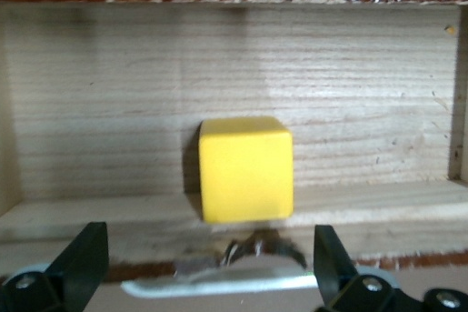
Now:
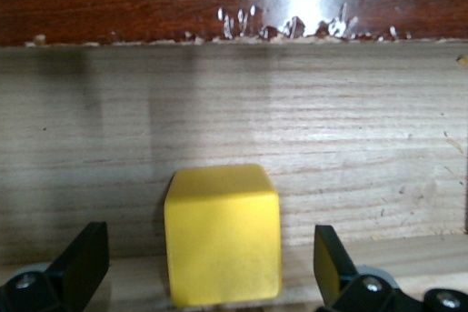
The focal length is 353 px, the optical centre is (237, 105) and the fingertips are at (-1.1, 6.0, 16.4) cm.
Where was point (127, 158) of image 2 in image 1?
[161, 110]
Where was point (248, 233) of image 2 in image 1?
[267, 165]
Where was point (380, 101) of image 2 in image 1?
[377, 64]
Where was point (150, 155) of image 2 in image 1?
[180, 107]
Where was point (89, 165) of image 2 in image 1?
[128, 115]
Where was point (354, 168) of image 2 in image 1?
[354, 122]
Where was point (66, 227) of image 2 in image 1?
[109, 168]
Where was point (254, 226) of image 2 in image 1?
[272, 159]
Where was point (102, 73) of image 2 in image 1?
[141, 35]
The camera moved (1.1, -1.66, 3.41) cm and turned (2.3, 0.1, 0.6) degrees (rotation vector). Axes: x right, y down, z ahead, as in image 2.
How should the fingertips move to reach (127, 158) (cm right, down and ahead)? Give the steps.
Same point in image 1: (161, 110)
Lens distortion: small
With the camera's turn undone = (161, 110) rotated by (-2.3, -0.1, -0.6) degrees = (160, 125)
Disparity in x = 160 − 127 = 33 px
Pixels from centre = 160 − 237 = -77 px
Depth = (focal length × move right − pixels from centre × move ahead) / disparity = (353 × 1.1 − (-77) × 3.41) / 33 = (388.3 − (-262.57)) / 33 = 650.87 / 33 = 19.7 cm
Right of the camera = (x − centre x) × depth / focal length = (127 − 237) × 19.7 / 353 = -6.1 cm
Down from the camera = (y − centre y) × depth / focal length = (158 − 105) × 19.7 / 353 = 3.0 cm
Offset = (right, down, depth) − fingertips = (-6.1, 3.0, 19.7) − (-1.1, 6.0, 16.4) = (-5.0, -3.0, 3.3) cm
Between the fingers? no
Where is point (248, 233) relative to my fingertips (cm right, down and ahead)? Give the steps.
Same point in image 1: (267, 165)
Lens distortion: small
With the camera's turn undone = (267, 165) rotated by (-2.3, -0.1, -0.6) degrees = (267, 179)
Disparity in y = 179 − 233 = -54 px
Pixels from centre = 179 − 105 = 74 px
Depth = (focal length × move down − pixels from centre × move ahead) / disparity = (353 × (-1.66) − 74 × 3.41) / (-54) = (-585.98 − 252.34) / (-54) = -838.32 / (-54) = 15.5 cm
Right of the camera = (x − centre x) × depth / focal length = (248 − 237) × 15.5 / 353 = 0.5 cm
Down from the camera = (y − centre y) × depth / focal length = (233 − 105) × 15.5 / 353 = 5.6 cm
Offset = (right, down, depth) − fingertips = (0.5, 5.6, 15.5) − (-1.1, 6.0, 16.4) = (1.6, -0.4, -0.9) cm
Between the fingers? yes
